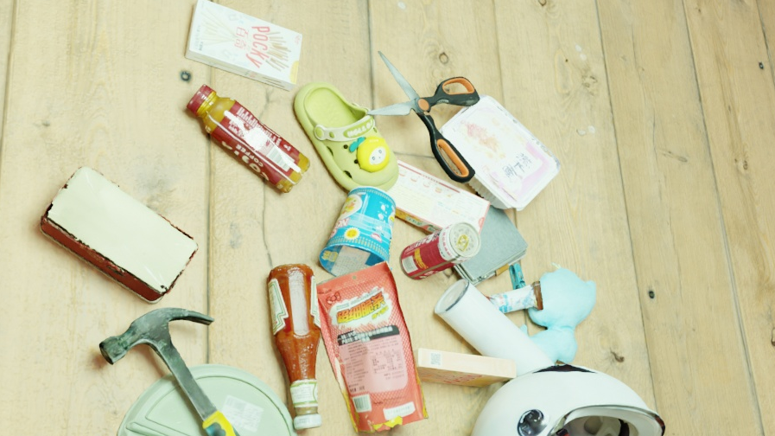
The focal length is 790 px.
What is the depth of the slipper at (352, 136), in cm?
110.8
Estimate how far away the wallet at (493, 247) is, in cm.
120.0
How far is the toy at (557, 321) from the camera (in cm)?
122.3
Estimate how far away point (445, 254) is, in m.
1.073
